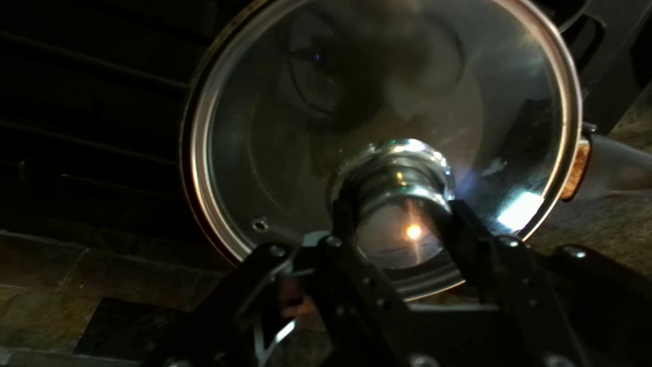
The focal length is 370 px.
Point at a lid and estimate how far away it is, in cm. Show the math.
Location: (336, 75)
Edges: (189, 135), (579, 103)
Size in the image = sqrt((579 - 189)^2 + (135 - 103)^2) = 391 px
Actual size ≈ 17.8 cm
Distance from the camera = focal length * actual size / size in the image = 370 * 17.8 / 391 = 16.8 cm
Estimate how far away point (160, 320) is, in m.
0.30
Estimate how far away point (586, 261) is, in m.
0.11
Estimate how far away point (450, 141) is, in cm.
18.6
